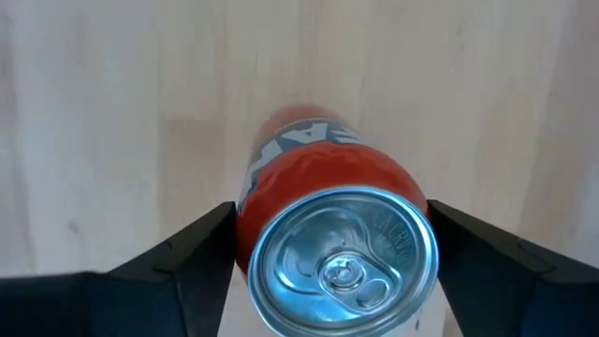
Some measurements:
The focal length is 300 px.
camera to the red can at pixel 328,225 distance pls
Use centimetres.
8.4
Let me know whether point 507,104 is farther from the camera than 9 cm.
yes
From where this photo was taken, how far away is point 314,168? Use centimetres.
8.7
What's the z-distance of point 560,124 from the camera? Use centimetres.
22.3
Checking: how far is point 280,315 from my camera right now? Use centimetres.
9.1
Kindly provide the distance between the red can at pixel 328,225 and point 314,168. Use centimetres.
1.6
